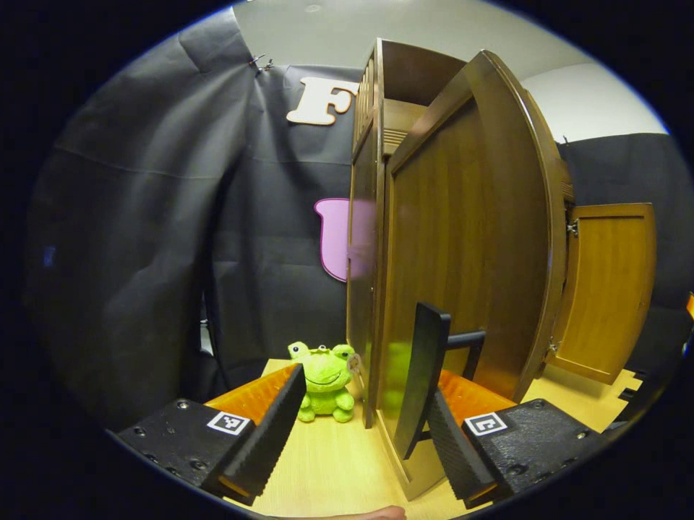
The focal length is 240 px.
So how far away from us is the point at (259, 193) in this picture in centimeters?

Judging by eye, the point at (259, 193) is 56.0 cm from the camera.

So how far away from us is the point at (228, 154) in this picture in centimeters?

Judging by eye, the point at (228, 154) is 44.8 cm from the camera.

So how far away from us is the point at (291, 191) in this picture in centimeters?

Judging by eye, the point at (291, 191) is 58.0 cm from the camera.

So how far away from us is the point at (346, 414) in this picture in centimeters?

Judging by eye, the point at (346, 414) is 37.5 cm from the camera.

